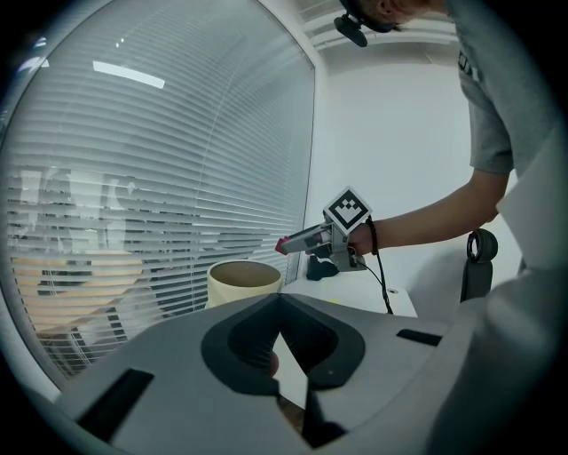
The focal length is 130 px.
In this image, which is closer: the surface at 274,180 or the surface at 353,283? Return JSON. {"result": "surface at 274,180"}
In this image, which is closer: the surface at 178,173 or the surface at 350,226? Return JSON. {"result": "surface at 350,226"}
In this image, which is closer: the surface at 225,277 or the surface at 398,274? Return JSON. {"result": "surface at 225,277"}
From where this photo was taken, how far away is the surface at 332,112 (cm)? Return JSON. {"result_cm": 77.8}
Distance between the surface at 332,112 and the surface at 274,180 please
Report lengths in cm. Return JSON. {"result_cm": 80.0}
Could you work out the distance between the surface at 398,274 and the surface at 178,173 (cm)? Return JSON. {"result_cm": 112.7}
